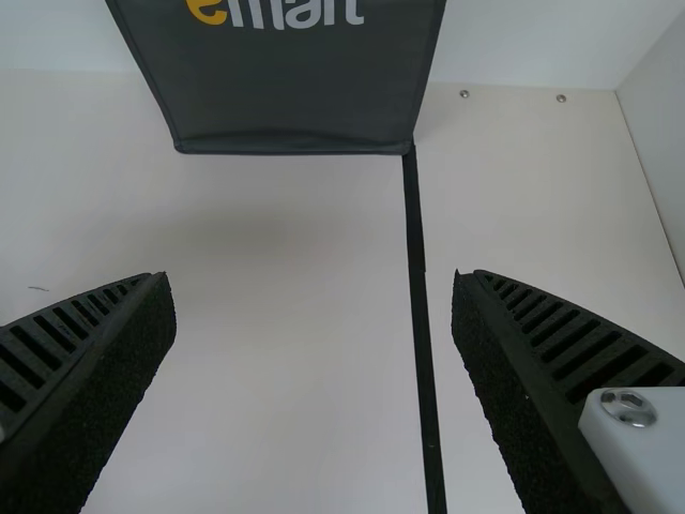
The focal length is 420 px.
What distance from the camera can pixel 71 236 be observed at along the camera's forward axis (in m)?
0.472

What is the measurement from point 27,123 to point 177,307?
33.7cm

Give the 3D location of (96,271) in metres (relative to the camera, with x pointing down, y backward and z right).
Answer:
(0.016, -0.455, -0.269)

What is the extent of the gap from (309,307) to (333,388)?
0.086m

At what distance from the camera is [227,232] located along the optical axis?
1.579 ft

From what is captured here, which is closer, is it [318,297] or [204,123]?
[318,297]

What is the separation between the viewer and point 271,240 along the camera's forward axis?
480mm

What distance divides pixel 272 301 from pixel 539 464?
395 mm

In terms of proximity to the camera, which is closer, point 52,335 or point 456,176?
point 52,335

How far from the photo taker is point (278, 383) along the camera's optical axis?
1.357ft

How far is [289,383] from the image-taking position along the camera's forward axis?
414mm

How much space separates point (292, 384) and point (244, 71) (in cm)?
31.1

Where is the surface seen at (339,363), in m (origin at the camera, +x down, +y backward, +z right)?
(0.108, -0.424, -0.004)

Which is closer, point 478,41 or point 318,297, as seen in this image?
point 318,297

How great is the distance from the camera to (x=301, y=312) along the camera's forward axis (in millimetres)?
445

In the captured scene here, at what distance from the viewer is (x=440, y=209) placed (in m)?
0.507

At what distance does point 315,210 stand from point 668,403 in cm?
45.1

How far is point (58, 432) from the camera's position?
66 millimetres

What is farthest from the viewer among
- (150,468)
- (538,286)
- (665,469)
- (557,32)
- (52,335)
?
(557,32)

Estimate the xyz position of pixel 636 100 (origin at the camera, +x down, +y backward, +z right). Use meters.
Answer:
(-0.211, -0.562, 0.396)

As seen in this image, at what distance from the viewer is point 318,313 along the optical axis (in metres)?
0.446

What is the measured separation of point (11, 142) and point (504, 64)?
0.650 m

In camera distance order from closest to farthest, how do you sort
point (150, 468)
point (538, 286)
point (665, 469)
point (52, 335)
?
1. point (665, 469)
2. point (52, 335)
3. point (150, 468)
4. point (538, 286)
